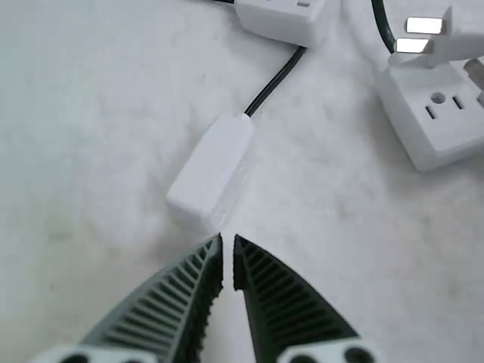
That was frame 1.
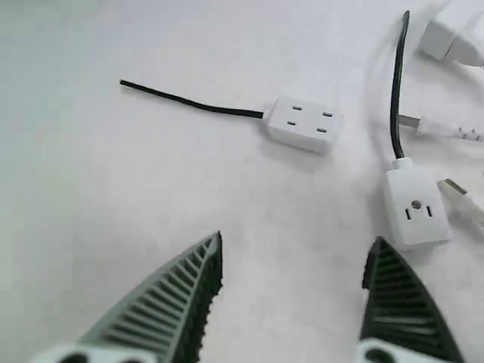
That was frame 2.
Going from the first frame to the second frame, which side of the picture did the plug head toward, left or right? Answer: Right
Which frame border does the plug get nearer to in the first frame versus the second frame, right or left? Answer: Left
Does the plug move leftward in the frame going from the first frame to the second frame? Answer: No
